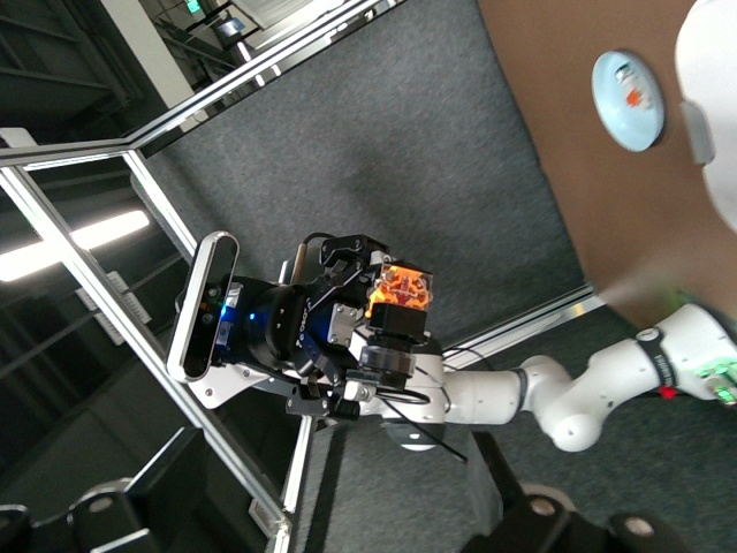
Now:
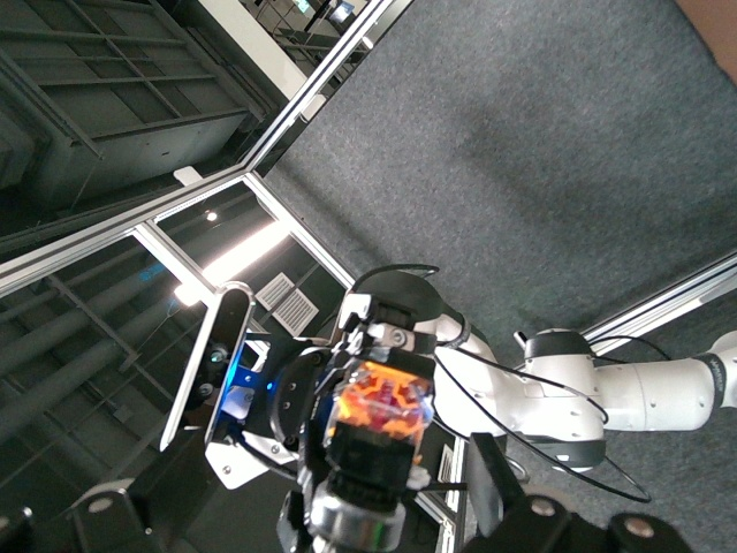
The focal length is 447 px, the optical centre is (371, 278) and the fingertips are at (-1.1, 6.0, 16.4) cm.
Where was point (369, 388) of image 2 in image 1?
[394, 282]
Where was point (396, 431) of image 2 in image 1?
[414, 305]
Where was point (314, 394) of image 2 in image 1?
[305, 313]
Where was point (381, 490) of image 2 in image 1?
[407, 339]
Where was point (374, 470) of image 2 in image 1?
[403, 328]
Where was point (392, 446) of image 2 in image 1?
[412, 313]
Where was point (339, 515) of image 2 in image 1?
[381, 354]
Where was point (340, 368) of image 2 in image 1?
[339, 285]
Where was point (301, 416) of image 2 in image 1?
[290, 332]
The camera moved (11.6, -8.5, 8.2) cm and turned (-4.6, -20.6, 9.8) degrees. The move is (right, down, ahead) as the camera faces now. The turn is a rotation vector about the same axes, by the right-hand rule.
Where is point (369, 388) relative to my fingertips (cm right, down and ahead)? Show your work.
Match in image 1: (394, 282)
Lens distortion: small
With the camera's turn undone = (394, 282) rotated by (4.6, 20.6, -9.8) degrees = (562, 226)
Shift in x = 562 - 369 = 193 px
Pixels from centre = 562 - 371 = 191 px
Depth = (focal length · move right - pixels from centre · move ahead) / shift = (447 · 11.6 - 191 · 8.2) / 193 = (5185.2 - 1566.2) / 193 = 3619 / 193 = 18.8 cm
Right of the camera = (x - centre x) · depth / focal length = (369 - 371) · 18.8 / 447 = -0.1 cm
Down from the camera = (y - centre y) · depth / focal length = (388 - 278) · 18.8 / 447 = 4.6 cm
Offset = (right, down, depth) - fingertips = (-0.1, 4.6, 18.8) - (-1.1, 6.0, 16.4) = (1.0, -1.4, 2.4) cm
Is that point where the fingertips would close? no
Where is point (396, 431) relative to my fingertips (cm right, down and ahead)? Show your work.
Match in image 1: (414, 305)
Lens distortion: small
With the camera's turn undone = (414, 305) rotated by (4.6, 20.6, -9.8) degrees = (590, 246)
Shift in x = 590 - 396 = 194 px
Pixels from centre = 590 - 371 = 219 px
Depth = (focal length · move right - pixels from centre · move ahead) / shift = (447 · 11.6 - 219 · 8.2) / 194 = (5185.2 - 1795.8) / 194 = 3389.4 / 194 = 17.5 cm
Right of the camera = (x - centre x) · depth / focal length = (396 - 371) · 17.5 / 447 = 1.0 cm
Down from the camera = (y - centre y) · depth / focal length = (431 - 278) · 17.5 / 447 = 6.0 cm
Offset = (right, down, depth) - fingertips = (1.0, 6.0, 17.5) - (-1.1, 6.0, 16.4) = (2.1, 0.0, 1.1) cm
Is that point where the fingertips would close? maybe
